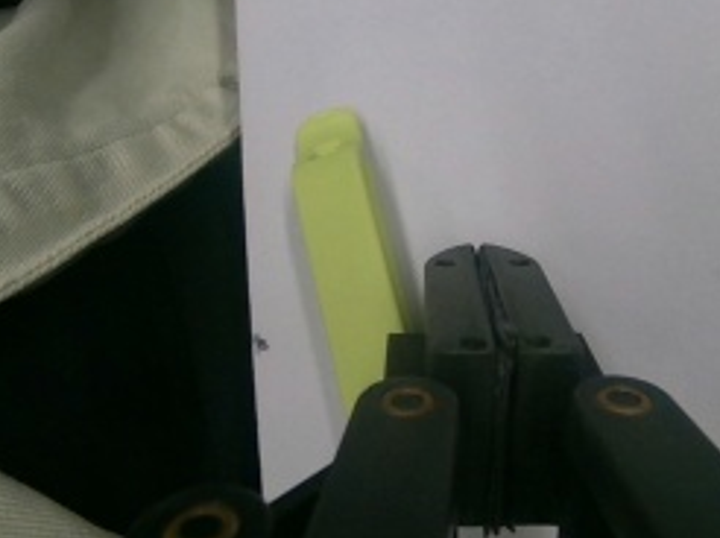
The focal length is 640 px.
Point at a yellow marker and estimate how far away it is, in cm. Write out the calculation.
Pixel: (332, 179)
Endpoints: (311, 267), (387, 249)
Size in the image = √((387 - 311)² + (267 - 249)²) = 78 px
Actual size ≈ 1.4 cm
Depth = focal length × actual size / size in the image = 640 × 1.4 / 78 = 11.5 cm
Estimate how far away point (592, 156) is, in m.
0.118
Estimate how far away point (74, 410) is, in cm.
14.4
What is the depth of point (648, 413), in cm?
6.6
